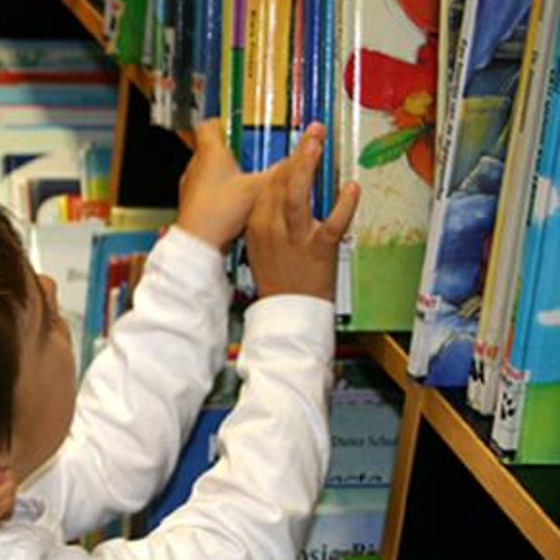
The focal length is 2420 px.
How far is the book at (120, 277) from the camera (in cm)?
181.1
